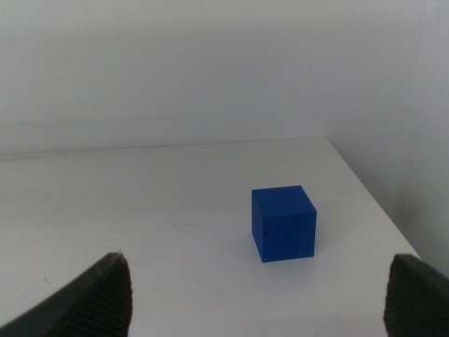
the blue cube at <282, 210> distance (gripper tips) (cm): 26.8
